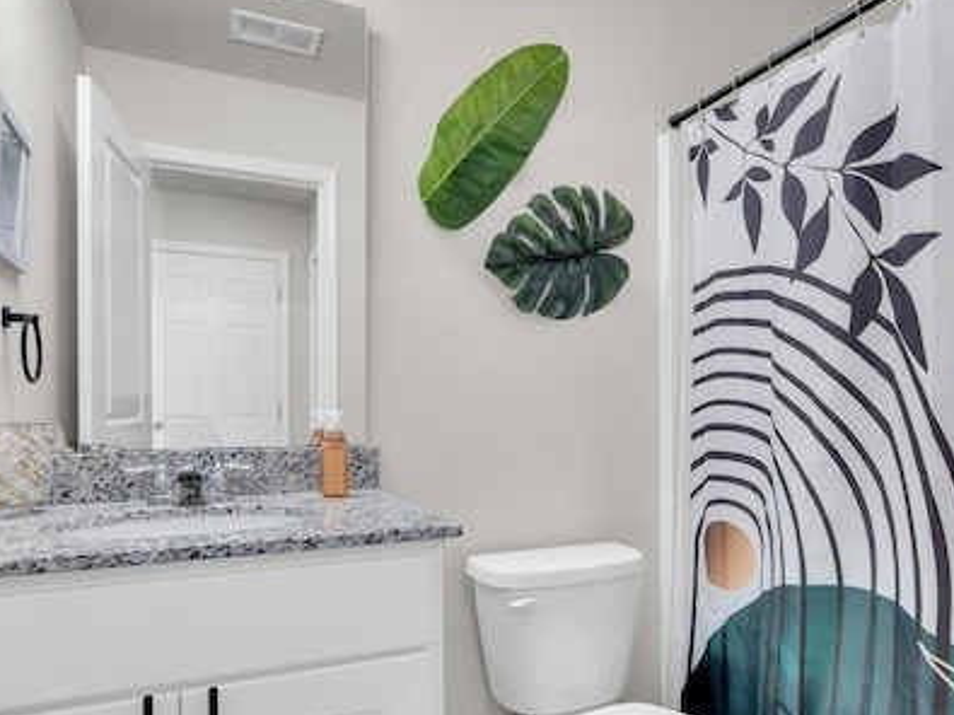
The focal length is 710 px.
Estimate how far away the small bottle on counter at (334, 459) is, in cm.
153.1
